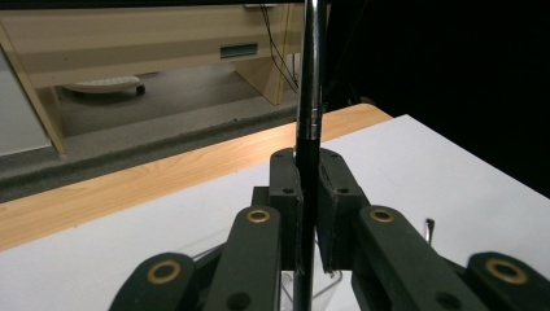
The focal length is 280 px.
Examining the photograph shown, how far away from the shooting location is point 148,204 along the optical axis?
0.35 metres

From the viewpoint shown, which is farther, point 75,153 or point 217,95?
point 217,95

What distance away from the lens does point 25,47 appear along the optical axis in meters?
0.99

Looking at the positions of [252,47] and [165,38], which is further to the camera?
[252,47]

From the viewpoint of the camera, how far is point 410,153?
487 mm

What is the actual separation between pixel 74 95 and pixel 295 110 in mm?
1316

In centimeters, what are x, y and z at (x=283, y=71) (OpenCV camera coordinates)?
(4.7, -50.0, 168.1)

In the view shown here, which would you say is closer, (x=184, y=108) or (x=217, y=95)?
(x=184, y=108)

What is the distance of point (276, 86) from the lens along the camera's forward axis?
5.668 feet

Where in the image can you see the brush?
[310,97]

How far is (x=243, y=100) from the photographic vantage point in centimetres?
180.4

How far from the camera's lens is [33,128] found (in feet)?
3.68

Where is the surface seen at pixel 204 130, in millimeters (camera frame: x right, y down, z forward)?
(-384, -137, 1516)

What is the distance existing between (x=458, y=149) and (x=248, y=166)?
384 millimetres

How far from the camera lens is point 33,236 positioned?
0.32 m

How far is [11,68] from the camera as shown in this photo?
97.9 centimetres

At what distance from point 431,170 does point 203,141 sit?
3.839 feet

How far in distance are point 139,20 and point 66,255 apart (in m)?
1.11
